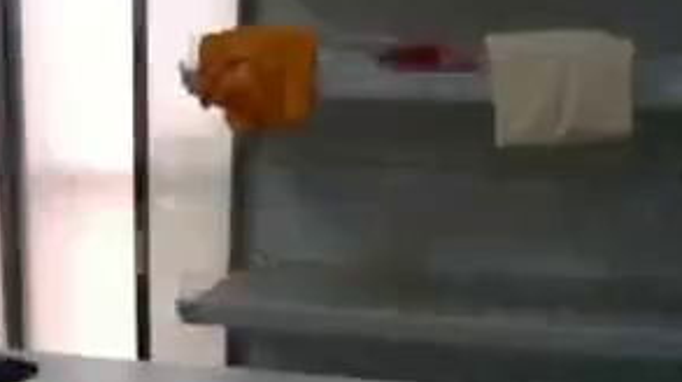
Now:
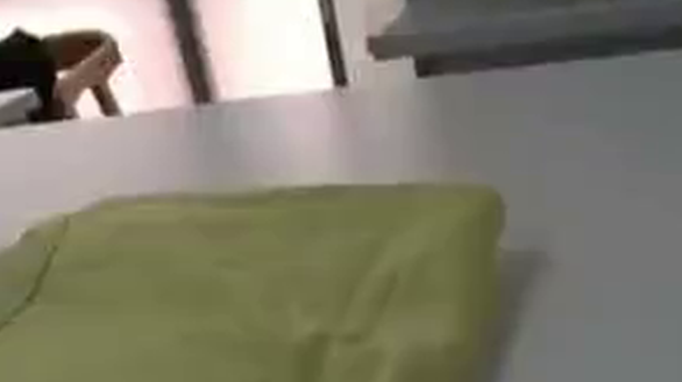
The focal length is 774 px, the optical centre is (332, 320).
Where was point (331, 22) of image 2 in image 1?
[144, 274]
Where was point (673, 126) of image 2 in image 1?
out of view
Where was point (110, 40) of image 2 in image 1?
out of view
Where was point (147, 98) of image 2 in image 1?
out of view
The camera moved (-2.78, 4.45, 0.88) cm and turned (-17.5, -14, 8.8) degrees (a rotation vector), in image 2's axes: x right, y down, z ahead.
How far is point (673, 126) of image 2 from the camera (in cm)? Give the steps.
Same point in image 1: out of view, so can't triangulate
Depth: about 44.6 cm
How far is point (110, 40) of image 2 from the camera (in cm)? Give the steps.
Same point in image 1: out of view, so can't triangulate
Depth: about 182.1 cm
